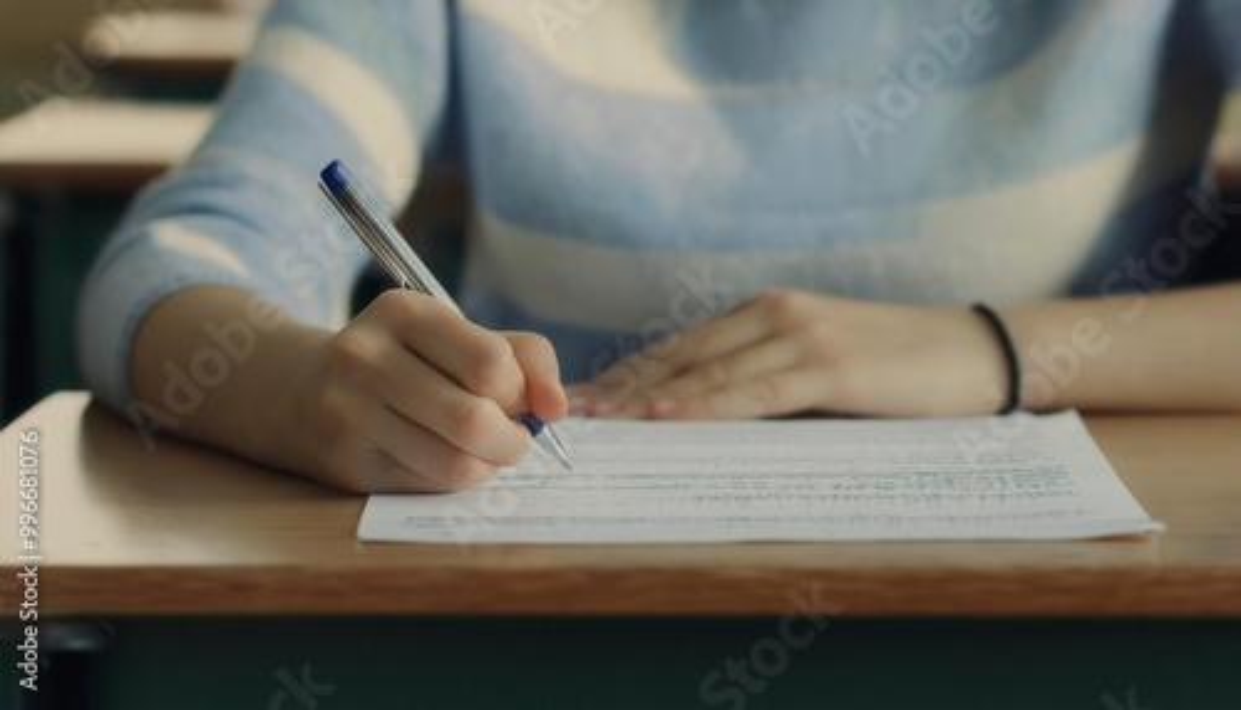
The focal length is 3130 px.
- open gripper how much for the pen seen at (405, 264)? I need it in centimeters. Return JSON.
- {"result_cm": 1.1}
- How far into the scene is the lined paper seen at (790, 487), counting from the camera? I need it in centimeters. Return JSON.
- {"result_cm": 114.5}
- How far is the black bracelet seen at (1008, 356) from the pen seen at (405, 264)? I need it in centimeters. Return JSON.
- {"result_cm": 29.1}
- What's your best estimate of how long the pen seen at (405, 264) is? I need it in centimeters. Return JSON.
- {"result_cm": 14.5}
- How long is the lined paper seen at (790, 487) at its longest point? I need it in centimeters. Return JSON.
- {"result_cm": 27.5}
